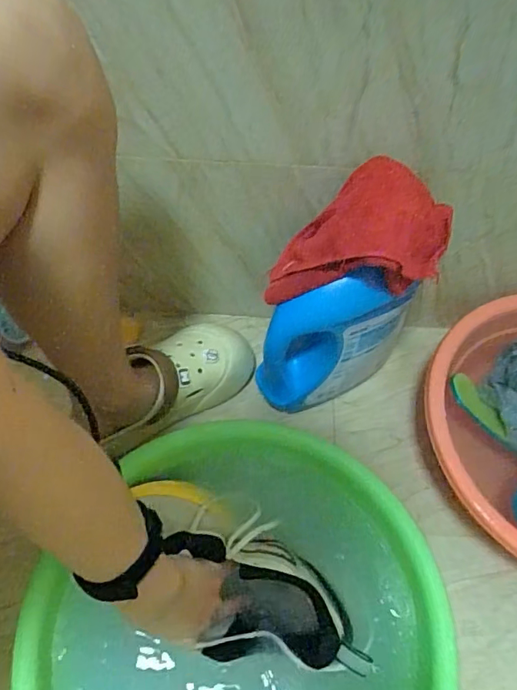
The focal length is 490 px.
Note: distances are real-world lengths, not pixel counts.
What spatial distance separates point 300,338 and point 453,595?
337 millimetres

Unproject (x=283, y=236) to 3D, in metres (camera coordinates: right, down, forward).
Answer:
(0.030, -0.130, 0.593)

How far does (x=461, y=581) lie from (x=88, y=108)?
0.59 metres

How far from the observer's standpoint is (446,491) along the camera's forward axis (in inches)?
24.18

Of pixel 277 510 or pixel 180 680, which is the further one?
pixel 277 510

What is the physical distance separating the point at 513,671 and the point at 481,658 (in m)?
0.03

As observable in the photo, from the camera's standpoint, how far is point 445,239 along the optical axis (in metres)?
0.46

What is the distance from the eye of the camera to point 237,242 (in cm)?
61.1

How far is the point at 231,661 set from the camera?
44.1 centimetres

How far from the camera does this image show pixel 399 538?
0.47 metres

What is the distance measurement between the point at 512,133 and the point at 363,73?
0.16 m

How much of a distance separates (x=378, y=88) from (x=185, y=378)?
1.196ft

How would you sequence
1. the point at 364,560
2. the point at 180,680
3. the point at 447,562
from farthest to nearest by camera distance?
the point at 447,562, the point at 364,560, the point at 180,680

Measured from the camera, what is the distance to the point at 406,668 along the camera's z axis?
43.3 cm

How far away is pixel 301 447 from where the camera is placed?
0.50m

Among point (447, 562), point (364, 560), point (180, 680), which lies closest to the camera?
point (180, 680)

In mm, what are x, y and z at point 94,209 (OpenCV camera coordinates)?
(-122, -101, 369)

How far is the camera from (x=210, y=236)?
60.5 centimetres

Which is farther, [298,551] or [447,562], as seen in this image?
[447,562]

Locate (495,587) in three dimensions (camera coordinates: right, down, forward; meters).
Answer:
(0.267, 0.273, 0.559)

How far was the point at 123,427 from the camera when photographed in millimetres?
594

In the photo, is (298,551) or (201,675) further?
(298,551)

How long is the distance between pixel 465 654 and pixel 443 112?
1.789 feet
